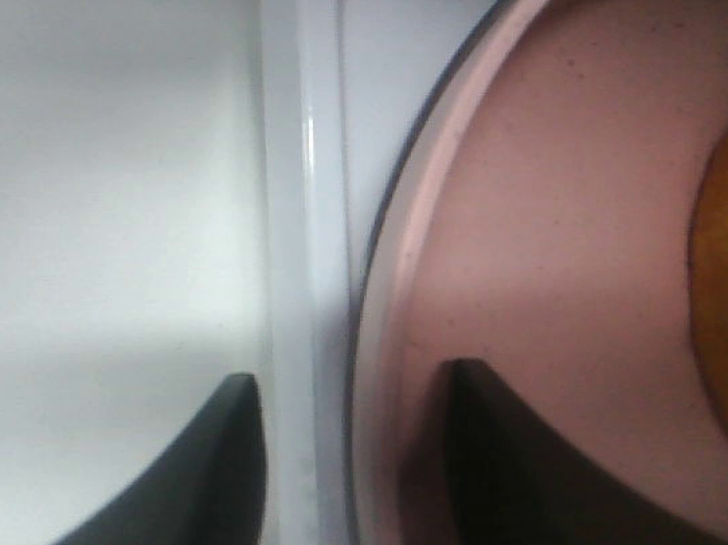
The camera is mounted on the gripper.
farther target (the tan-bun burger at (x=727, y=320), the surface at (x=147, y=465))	The tan-bun burger at (x=727, y=320).
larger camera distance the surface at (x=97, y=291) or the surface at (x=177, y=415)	The surface at (x=97, y=291).
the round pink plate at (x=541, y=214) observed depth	0.133 metres.
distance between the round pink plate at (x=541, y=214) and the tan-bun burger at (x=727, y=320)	0.040 metres.
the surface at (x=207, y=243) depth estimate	0.161 metres.
